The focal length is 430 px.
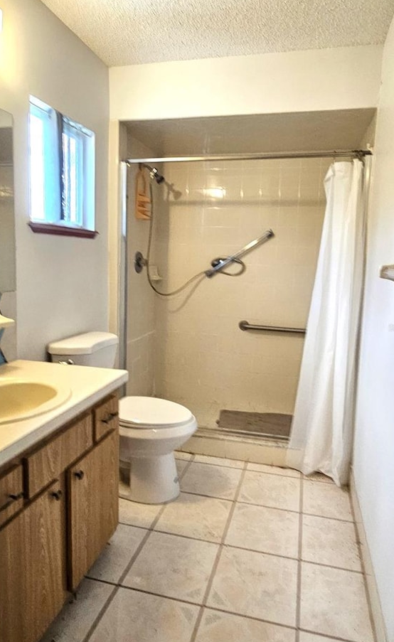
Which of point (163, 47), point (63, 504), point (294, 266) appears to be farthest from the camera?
point (294, 266)

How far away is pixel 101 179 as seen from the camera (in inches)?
92.9

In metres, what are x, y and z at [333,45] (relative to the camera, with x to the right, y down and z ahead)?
(0.66, -1.32, 2.08)

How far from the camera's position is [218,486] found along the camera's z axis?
2300mm

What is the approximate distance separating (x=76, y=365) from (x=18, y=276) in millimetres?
429

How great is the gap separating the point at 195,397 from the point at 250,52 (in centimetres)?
230

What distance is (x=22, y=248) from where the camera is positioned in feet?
5.74

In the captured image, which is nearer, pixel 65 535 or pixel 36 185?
pixel 65 535

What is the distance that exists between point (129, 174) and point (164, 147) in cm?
52

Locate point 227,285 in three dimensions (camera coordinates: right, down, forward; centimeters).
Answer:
(23, -27, 322)

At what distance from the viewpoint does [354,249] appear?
7.36 ft

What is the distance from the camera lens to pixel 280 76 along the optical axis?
218 cm

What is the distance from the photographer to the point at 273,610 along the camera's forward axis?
1499 mm

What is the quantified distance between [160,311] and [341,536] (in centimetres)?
201

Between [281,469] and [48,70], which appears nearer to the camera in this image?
[48,70]

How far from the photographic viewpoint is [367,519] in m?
1.74

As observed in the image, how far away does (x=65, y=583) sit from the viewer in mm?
1374

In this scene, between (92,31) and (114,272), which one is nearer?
(92,31)

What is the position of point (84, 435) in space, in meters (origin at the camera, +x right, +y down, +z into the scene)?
(-0.37, 0.38, 1.42)

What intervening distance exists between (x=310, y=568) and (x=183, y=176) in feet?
8.55

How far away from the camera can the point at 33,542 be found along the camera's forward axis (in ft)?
3.86

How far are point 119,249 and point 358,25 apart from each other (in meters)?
1.58

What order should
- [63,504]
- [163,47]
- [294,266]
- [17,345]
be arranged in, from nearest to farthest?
[63,504]
[17,345]
[163,47]
[294,266]
